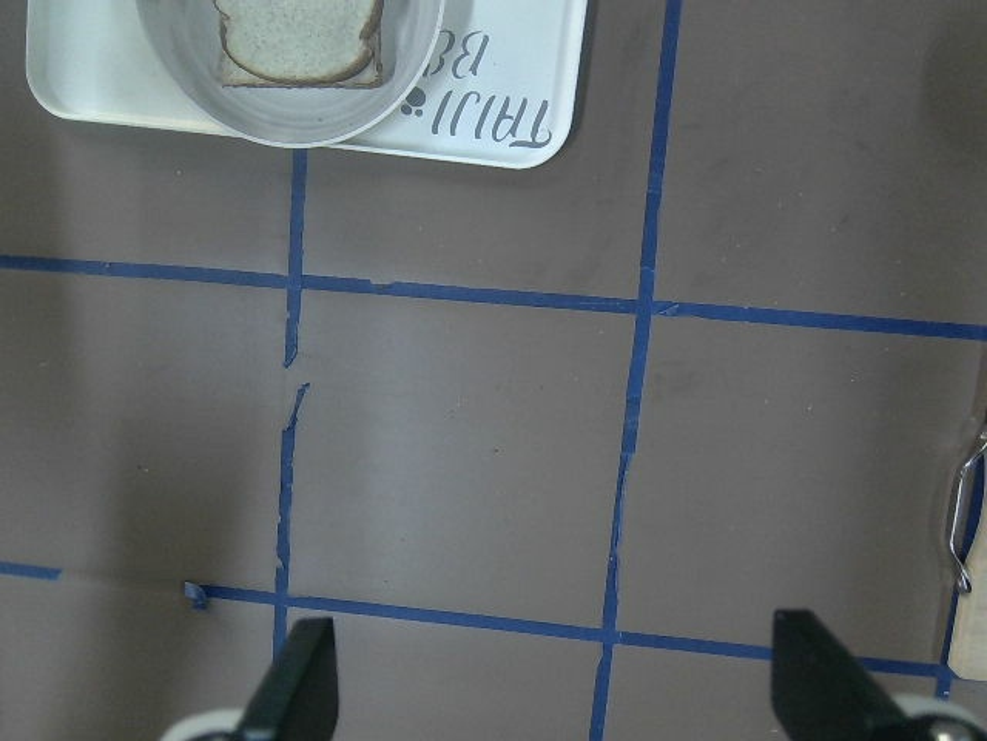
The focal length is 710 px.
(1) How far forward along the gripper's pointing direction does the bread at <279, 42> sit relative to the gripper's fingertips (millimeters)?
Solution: 323 mm in the pointing direction.
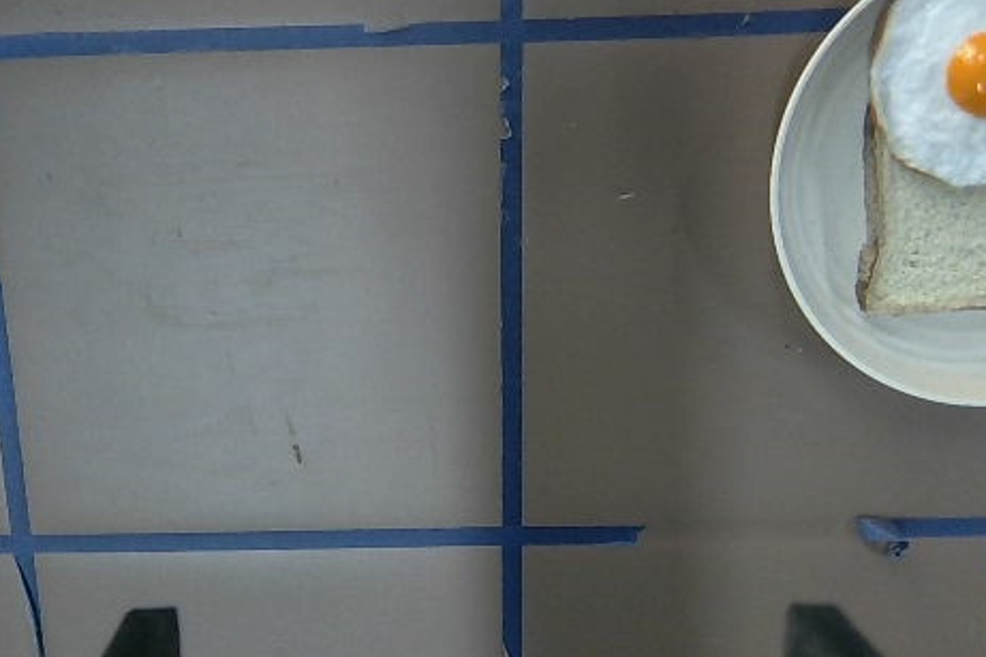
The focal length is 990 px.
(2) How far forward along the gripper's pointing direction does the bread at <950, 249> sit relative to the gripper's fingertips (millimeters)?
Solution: 276 mm in the pointing direction.
